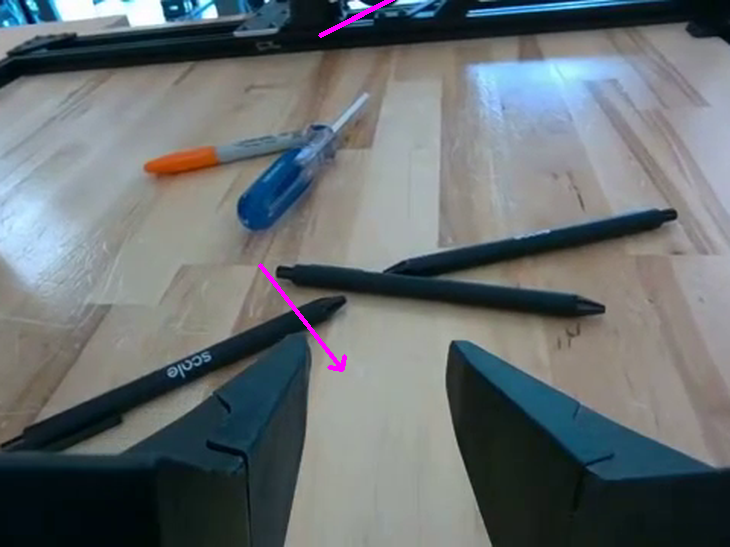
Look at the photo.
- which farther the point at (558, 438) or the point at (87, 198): The point at (87, 198)
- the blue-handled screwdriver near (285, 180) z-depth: 28.7 cm
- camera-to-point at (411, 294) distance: 22.6 cm
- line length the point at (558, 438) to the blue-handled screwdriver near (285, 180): 24.5 cm
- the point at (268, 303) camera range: 23.4 cm
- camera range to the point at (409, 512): 15.6 cm
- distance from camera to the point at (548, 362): 19.6 cm
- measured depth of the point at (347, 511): 15.8 cm
